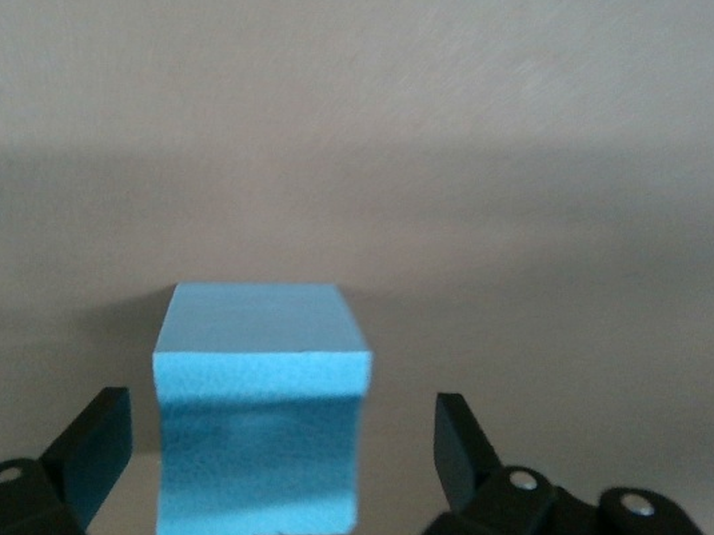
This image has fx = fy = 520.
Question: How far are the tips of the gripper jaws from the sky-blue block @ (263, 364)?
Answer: 39mm

